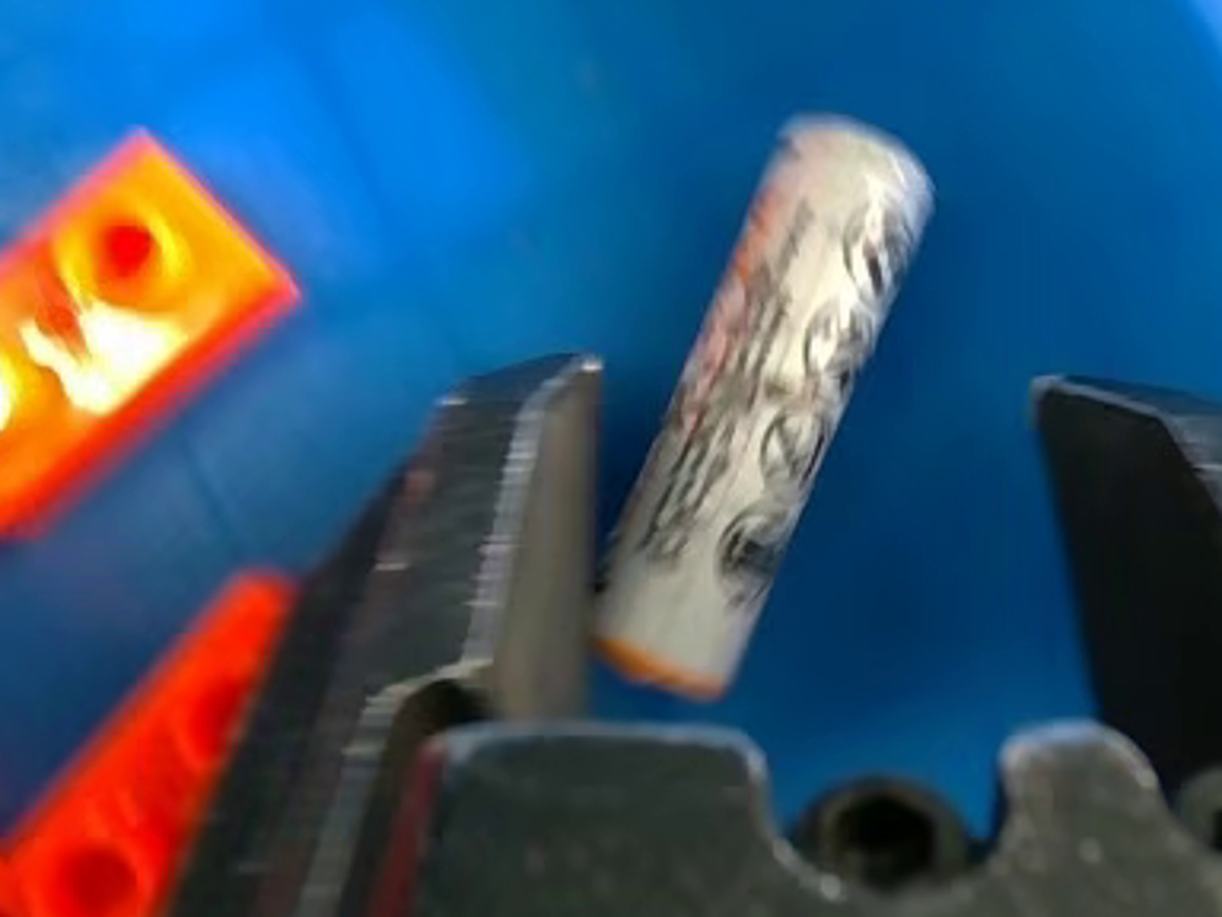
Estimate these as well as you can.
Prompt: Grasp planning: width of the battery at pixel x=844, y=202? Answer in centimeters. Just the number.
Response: 1.5

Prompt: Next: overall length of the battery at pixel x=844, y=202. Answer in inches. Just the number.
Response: 2.1

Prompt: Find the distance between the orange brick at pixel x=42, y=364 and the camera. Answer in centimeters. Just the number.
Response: 11.3

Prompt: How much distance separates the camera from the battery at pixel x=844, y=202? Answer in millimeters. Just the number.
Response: 114

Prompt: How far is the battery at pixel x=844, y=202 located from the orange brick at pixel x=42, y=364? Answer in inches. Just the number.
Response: 2.9

